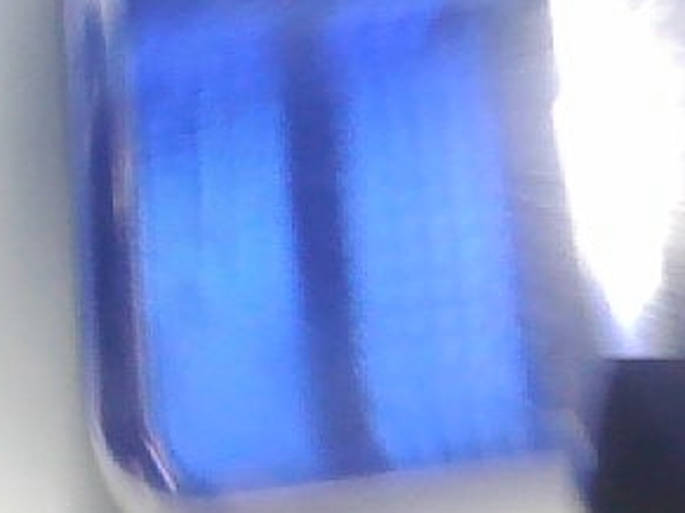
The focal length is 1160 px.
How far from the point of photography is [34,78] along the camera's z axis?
259 millimetres

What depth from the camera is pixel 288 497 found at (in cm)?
26.8

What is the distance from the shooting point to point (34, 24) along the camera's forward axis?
0.260 metres

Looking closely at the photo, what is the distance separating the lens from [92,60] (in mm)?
265

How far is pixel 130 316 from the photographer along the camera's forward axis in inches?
10.26

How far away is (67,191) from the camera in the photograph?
0.256 meters

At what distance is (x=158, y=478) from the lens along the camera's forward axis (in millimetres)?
254

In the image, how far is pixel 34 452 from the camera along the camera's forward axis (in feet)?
0.816

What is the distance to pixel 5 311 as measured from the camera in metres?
0.251
